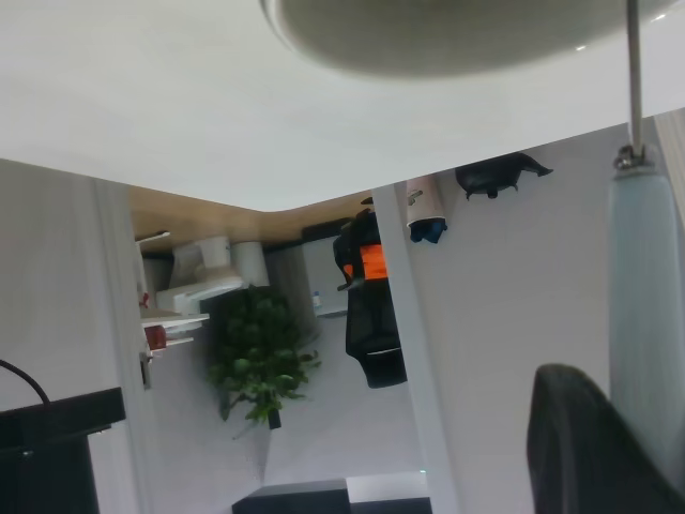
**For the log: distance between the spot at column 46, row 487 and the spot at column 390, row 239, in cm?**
119.5 cm

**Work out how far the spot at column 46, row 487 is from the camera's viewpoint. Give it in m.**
0.485 m

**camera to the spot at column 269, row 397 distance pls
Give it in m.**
5.272 m

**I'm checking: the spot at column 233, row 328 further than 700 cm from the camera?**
no

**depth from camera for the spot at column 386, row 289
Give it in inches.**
135.4 in

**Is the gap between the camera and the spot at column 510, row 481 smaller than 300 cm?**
yes

